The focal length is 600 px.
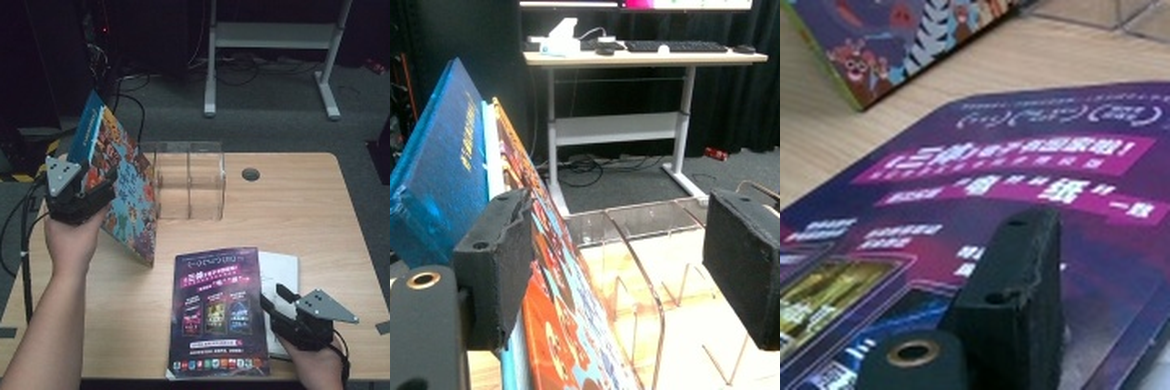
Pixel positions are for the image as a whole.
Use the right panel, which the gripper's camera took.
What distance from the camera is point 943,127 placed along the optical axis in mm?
282

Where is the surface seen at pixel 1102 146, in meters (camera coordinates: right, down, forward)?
(0.043, -0.016, 0.197)

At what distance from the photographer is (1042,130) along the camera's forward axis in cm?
22.8

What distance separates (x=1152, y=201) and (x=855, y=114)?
0.219 meters

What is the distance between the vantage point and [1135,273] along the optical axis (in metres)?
0.144

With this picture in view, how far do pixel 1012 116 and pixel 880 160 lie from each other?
0.200ft

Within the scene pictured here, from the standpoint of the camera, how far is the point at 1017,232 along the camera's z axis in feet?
0.315

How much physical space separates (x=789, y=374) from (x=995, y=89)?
220 millimetres

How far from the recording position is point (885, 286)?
169 mm

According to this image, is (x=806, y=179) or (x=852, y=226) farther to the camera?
(x=806, y=179)

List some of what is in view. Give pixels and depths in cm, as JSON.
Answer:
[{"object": "purple brochure", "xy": [951, 224], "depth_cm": 18.7}]

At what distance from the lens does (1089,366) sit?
12.6cm

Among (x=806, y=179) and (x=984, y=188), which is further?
(x=806, y=179)

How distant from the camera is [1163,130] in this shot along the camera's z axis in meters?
0.195

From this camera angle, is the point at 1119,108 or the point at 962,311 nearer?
the point at 962,311

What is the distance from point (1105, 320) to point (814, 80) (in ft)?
0.984

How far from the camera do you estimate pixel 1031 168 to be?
0.657 ft

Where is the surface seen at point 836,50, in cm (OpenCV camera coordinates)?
(-6.8, -7.4, 33.8)
